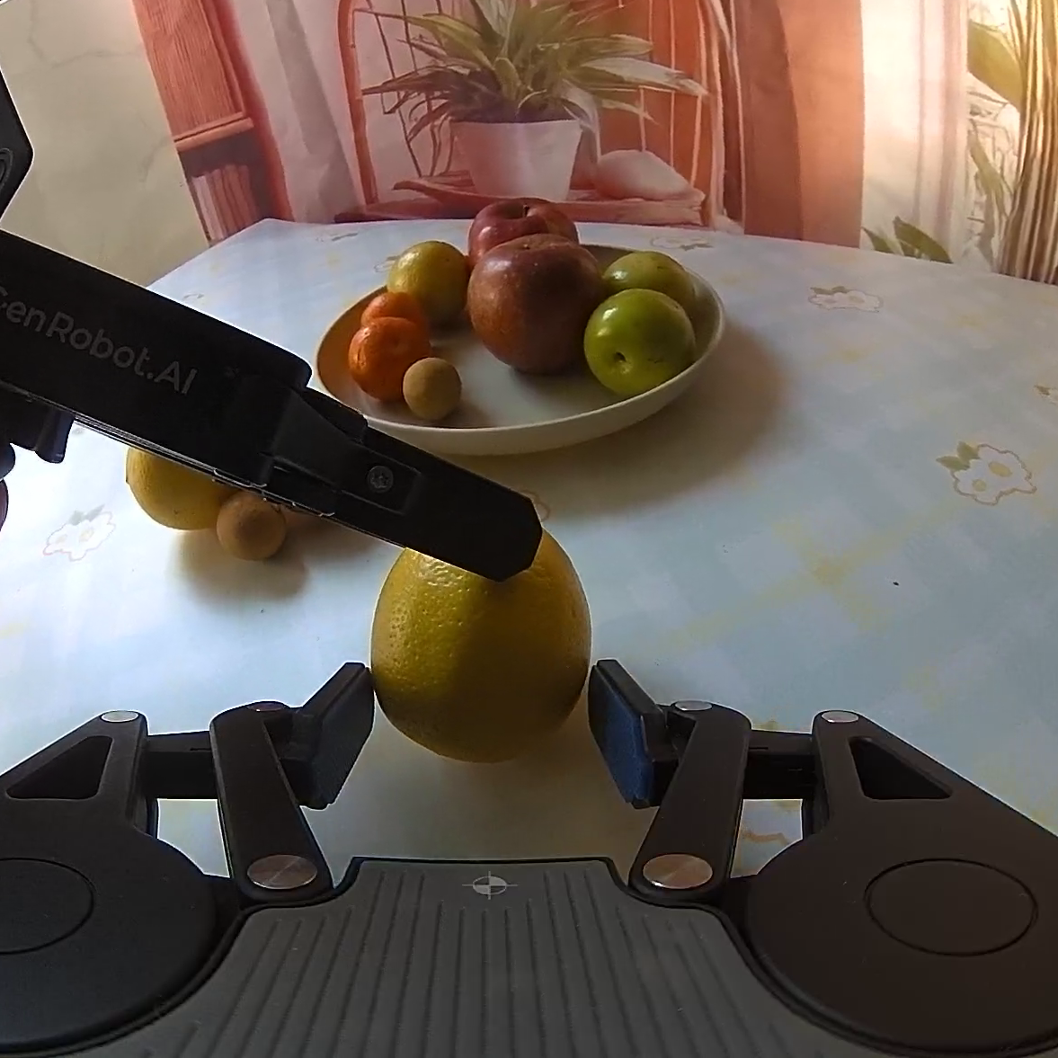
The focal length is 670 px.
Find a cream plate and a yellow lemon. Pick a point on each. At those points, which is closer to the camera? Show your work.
Cream plate: pixel (500, 403), depth ≈ 29.5 cm
Yellow lemon: pixel (479, 666), depth ≈ 12.5 cm
Depths: 12.5 < 29.5
Closer to the camera: yellow lemon
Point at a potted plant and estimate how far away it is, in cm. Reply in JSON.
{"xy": [520, 77], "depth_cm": 52.6}
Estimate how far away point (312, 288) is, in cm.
46.5
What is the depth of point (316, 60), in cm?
59.5
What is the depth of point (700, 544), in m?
0.218
